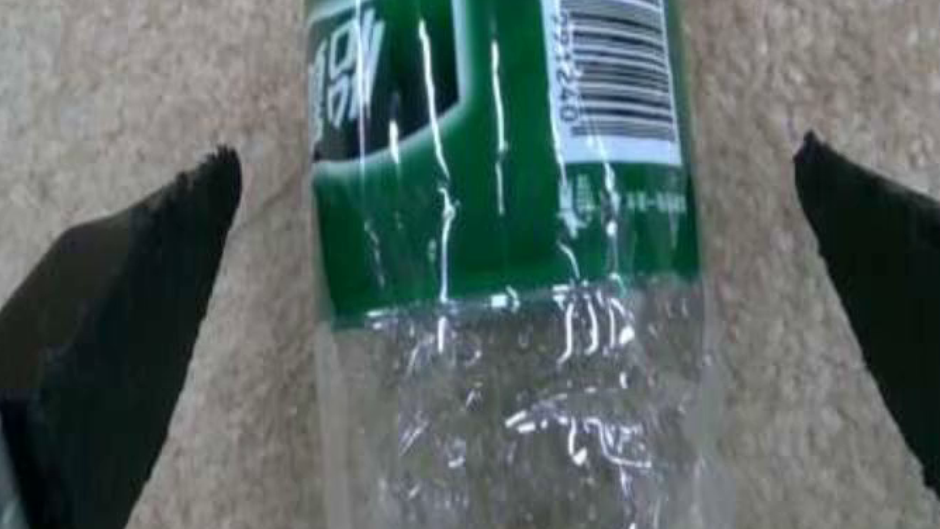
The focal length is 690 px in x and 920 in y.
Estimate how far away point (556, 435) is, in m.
0.084
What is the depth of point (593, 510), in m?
0.086
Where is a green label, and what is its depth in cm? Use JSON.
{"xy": [500, 127], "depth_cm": 8.2}
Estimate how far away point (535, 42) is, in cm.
8.3
